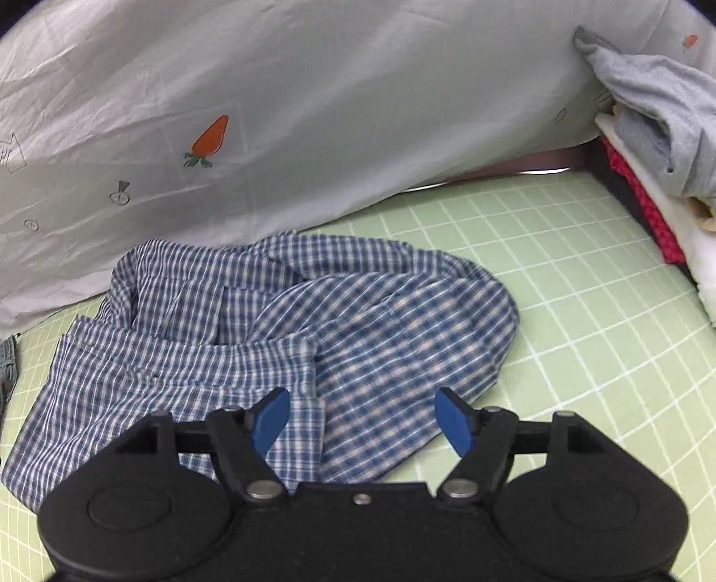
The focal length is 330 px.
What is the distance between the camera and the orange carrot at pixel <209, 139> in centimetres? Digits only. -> 28.2
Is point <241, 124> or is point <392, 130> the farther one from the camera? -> point <392, 130>
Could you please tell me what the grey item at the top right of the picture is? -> A folded piece of grey fabric
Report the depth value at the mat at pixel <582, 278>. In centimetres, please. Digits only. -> 28.8
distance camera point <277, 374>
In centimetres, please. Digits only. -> 23.9
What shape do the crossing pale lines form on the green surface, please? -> A grid of squares
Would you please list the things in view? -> There is a blue and white checked garment, a light green surface with a grid of lines, a white printed cloth, a pile of fabrics at the right, and a black gripper with blue tips.
